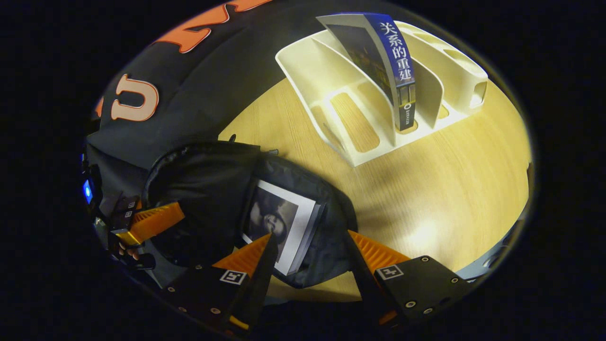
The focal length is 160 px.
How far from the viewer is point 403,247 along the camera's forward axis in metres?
0.165

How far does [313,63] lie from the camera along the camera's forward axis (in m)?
0.229

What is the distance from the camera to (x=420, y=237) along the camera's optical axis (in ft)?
0.506

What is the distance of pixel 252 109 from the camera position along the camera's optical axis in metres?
0.532

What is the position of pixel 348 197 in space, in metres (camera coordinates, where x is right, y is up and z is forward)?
(0.073, -0.041, 0.239)

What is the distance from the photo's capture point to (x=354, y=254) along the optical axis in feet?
0.324

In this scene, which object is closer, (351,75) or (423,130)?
(423,130)

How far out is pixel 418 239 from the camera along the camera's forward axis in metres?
0.156

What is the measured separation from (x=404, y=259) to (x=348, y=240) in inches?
2.33

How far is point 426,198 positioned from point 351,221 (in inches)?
4.88

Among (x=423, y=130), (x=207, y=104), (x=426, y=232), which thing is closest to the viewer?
(x=426, y=232)

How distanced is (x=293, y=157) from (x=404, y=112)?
24.5 cm

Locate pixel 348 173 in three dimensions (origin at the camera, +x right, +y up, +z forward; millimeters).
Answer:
(76, 3, 253)

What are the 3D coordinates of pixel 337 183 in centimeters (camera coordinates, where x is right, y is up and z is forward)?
(5.8, -1.6, 25.9)

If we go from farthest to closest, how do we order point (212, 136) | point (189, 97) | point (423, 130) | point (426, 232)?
1. point (212, 136)
2. point (189, 97)
3. point (423, 130)
4. point (426, 232)

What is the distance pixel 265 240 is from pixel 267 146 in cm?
32.9

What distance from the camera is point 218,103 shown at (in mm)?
468

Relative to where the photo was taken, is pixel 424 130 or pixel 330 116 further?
pixel 330 116

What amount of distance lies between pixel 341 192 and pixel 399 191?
0.312 ft

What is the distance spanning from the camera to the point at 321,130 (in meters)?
0.166

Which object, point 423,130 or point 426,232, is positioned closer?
point 426,232

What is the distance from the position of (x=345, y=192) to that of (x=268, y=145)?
0.263 m

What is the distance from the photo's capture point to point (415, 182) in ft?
0.596
